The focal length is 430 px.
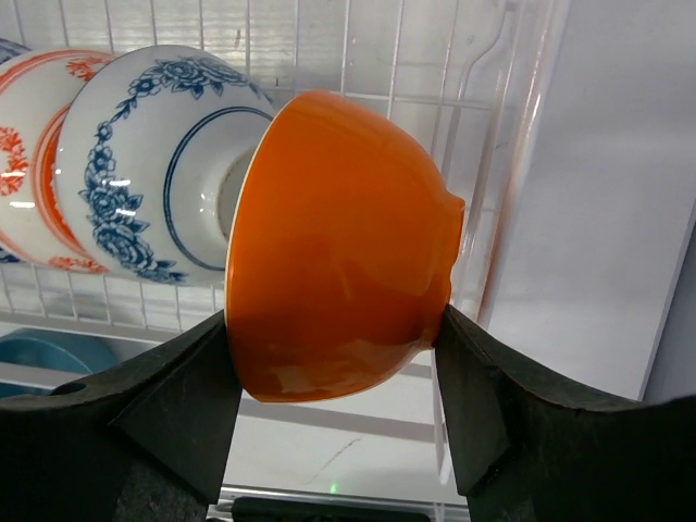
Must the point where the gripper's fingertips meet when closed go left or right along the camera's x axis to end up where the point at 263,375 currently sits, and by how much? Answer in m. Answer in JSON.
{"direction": "left", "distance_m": 0.021}

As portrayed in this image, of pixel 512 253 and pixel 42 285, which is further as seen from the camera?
pixel 42 285

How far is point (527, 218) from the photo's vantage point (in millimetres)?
288

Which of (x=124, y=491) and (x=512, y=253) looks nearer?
(x=124, y=491)

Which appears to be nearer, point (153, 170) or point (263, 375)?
point (263, 375)

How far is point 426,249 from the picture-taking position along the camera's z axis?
0.122 metres

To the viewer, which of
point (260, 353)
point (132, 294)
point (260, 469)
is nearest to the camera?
point (260, 353)

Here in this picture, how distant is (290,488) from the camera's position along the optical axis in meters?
0.421

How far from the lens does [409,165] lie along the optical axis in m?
0.126

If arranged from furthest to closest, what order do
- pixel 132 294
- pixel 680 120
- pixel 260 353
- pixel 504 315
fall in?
pixel 132 294, pixel 504 315, pixel 680 120, pixel 260 353

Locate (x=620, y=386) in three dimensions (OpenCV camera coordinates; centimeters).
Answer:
(20.7, 10.0, 33.2)

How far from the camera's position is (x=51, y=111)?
170 millimetres

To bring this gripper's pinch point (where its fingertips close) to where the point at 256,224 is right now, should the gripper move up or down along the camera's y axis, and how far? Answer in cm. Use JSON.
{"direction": "up", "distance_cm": 2.7}

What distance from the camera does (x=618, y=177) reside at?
0.889 feet

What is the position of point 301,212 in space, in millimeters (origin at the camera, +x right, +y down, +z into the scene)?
(-14, -12, 113)

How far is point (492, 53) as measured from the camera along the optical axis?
251mm

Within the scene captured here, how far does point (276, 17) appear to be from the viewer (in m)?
0.257

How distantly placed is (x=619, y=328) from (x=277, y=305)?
11.67 inches

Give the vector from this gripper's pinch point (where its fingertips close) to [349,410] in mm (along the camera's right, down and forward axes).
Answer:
(-1, 114, 224)

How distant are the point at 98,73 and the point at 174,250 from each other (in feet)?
0.251

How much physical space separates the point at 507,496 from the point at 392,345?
5.5 centimetres

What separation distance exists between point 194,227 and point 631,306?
0.980 ft

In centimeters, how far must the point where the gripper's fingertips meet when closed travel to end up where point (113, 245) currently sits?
10.3

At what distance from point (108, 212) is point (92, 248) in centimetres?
2.8

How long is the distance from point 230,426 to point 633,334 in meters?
0.307

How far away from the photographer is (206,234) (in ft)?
0.578

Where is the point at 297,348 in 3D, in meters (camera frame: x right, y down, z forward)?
(-0.016, 0.024, 0.117)
